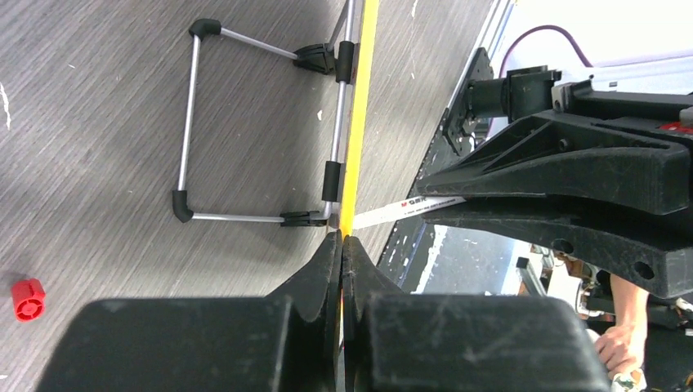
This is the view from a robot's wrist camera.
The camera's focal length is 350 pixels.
Relative to the spot at (543,119), how far back does the spot at (463,247) sit? Measure in cm. A rough figure will do.
=> 46 centimeters
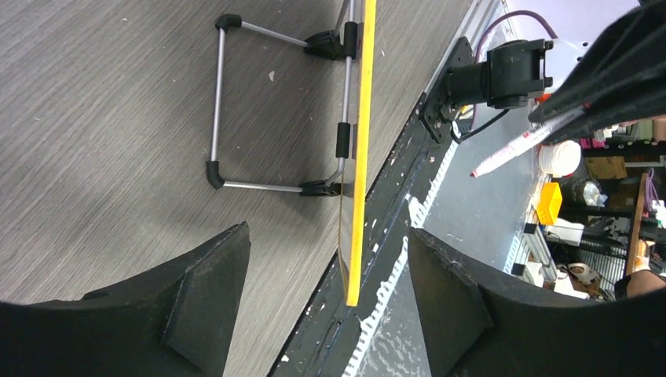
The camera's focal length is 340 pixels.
Relative to the spot at (521,350), how far back does the spot at (350,323) sit? Measure in cm. A rough figure will do.
=> 37 centimeters
